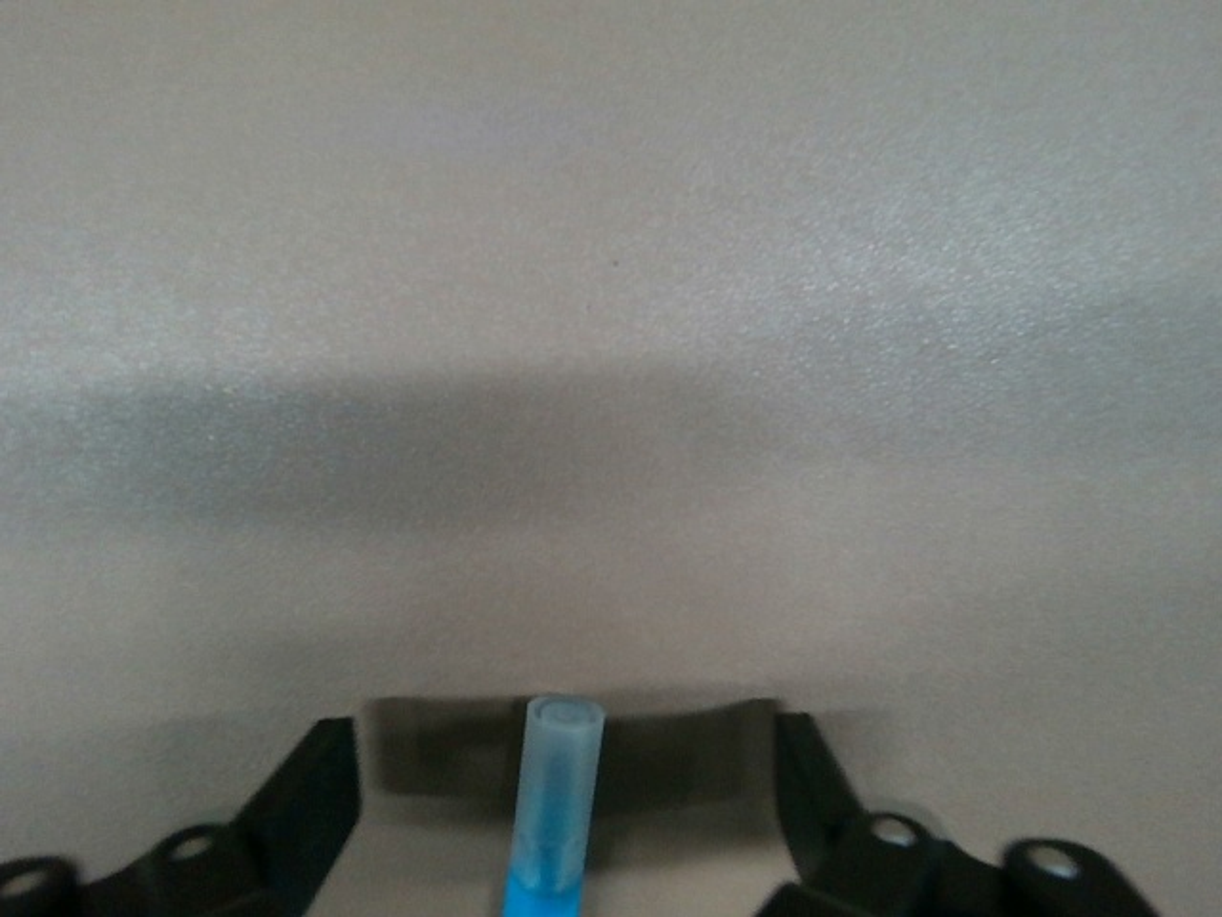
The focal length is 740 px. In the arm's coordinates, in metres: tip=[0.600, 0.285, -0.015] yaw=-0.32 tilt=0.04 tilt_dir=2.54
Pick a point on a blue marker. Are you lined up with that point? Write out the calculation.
Blue marker: at (548, 803)
Going straight down, the gripper lands at: (566, 730)
Gap right in the picture ~ -0.002 m
Gap up in the picture ~ -0.003 m
Picture right, in the arm's axes = (cos(yaw), sin(yaw)) = (cos(-0.32), sin(-0.32)) = (0.949, -0.315)
Picture up, in the arm's axes = (-sin(yaw), cos(yaw)) = (0.315, 0.949)
Move = gap right * picture right + gap up * picture up = -0.002 * (0.949, -0.315) + (-0.003) * (0.315, 0.949) = (-0.003, -0.002) m
Goal = tip + move = (0.600, 0.285) + (-0.003, -0.002) = (0.597, 0.283) m
Length of the move = sqrt((-0.003)**2 + (-0.002)**2) = 0.004 m
Lined up (within 0.02 m)? 0.004 < 0.02, so yes
